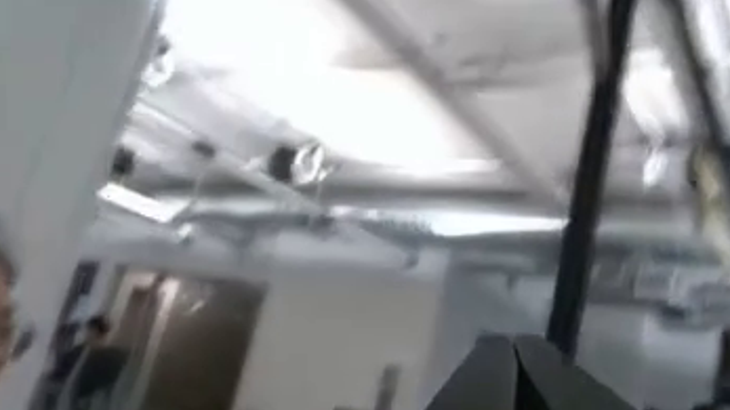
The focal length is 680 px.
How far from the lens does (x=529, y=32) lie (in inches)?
128.24

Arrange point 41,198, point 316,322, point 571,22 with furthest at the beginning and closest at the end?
point 316,322
point 571,22
point 41,198

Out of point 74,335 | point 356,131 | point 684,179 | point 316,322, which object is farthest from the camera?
point 316,322

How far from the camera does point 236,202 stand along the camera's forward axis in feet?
19.060

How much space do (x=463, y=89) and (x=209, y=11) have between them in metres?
1.401

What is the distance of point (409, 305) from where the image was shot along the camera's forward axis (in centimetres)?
553.5

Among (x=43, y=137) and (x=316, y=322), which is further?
(x=316, y=322)

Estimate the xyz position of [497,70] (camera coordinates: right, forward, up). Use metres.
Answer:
(0.702, 3.565, 0.704)

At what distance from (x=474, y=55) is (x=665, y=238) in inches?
73.76

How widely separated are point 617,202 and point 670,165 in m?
0.486

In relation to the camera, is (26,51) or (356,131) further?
(356,131)

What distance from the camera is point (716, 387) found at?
446.8cm

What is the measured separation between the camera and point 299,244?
5801 millimetres

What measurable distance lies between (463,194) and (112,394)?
2916mm

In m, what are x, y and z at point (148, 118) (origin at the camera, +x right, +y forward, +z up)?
(-1.429, 4.848, 0.571)

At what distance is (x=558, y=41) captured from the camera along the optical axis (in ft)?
10.690

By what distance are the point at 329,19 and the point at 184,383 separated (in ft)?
10.136

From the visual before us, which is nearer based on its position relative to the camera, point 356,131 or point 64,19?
point 64,19

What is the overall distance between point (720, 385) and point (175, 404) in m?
3.991

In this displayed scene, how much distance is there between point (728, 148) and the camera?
238.8 cm

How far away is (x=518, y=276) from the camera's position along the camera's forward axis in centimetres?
561.9

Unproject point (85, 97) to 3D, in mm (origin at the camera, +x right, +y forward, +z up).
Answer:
(-996, 2640, 383)

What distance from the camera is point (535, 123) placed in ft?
12.728
